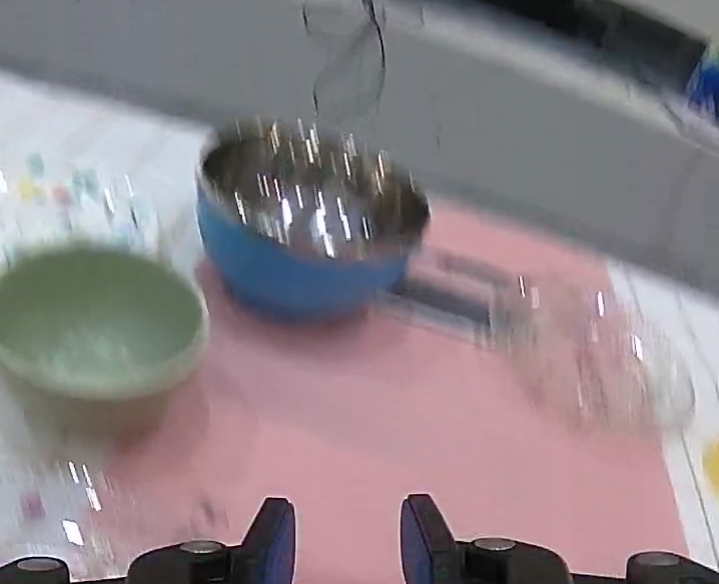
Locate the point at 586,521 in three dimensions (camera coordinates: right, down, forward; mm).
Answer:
(114, 114, 350)

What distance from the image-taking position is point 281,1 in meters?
1.375

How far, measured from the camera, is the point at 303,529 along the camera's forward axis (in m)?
0.299

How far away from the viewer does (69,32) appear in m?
1.434

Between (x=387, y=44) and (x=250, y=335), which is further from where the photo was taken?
(x=387, y=44)

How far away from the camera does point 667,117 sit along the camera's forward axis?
1.523 m

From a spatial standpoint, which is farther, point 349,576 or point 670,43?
point 670,43

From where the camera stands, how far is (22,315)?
302mm

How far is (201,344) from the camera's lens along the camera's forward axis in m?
0.291

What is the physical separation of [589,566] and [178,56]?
1.370m

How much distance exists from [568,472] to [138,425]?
220 millimetres

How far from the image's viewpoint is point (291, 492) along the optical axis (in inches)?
12.34

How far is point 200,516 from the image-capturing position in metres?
0.288

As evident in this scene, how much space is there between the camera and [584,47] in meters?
1.664

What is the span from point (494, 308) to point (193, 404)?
21.9 cm

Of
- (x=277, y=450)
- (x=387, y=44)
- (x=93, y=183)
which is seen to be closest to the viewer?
(x=277, y=450)

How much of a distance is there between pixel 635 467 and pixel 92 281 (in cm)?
30.5

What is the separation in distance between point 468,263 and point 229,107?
1.113m

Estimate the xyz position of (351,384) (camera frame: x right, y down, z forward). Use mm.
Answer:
(-4, 47, 381)

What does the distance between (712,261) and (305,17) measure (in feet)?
3.453

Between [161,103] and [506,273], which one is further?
[161,103]

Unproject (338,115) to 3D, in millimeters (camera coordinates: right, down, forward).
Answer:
(-42, -361, 1503)

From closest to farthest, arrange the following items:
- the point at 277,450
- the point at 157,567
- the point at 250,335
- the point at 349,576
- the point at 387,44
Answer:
the point at 157,567
the point at 349,576
the point at 277,450
the point at 250,335
the point at 387,44
